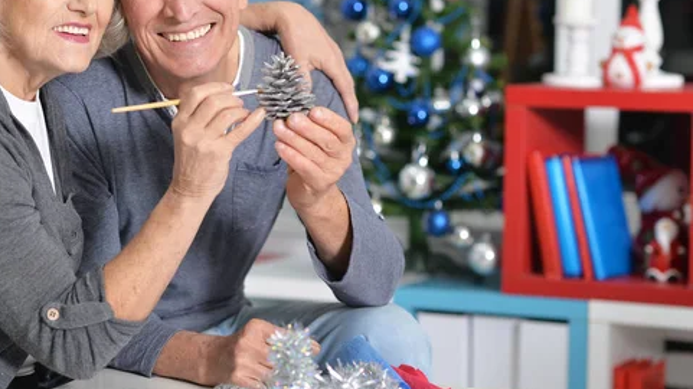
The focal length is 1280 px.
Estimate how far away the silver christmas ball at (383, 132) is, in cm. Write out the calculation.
Endpoints: (383, 114), (383, 149)
Physical size ≈ 8.1 cm
Apparent size = 149 - 114 = 35 px
Depth = focal length * physical size / apparent size = 1280 * 8.1 / 35 = 296.2 cm
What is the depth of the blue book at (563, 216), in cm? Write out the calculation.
Endpoints: (552, 156), (574, 277)
Physical size ≈ 27.2 cm
Apparent size = sqrt((574 - 552)^2 + (277 - 156)^2) = 123 px
Depth = focal length * physical size / apparent size = 1280 * 27.2 / 123 = 283.1 cm
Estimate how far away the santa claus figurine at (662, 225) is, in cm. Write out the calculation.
Endpoints: (662, 167), (662, 283)
Physical size ≈ 25.8 cm
Apparent size = 283 - 167 = 116 px
Depth = focal length * physical size / apparent size = 1280 * 25.8 / 116 = 284.7 cm
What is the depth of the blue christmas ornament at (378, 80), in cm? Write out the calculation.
Endpoints: (366, 78), (393, 78)
Physical size ≈ 6.3 cm
Apparent size = 393 - 366 = 27 px
Depth = focal length * physical size / apparent size = 1280 * 6.3 / 27 = 298.7 cm
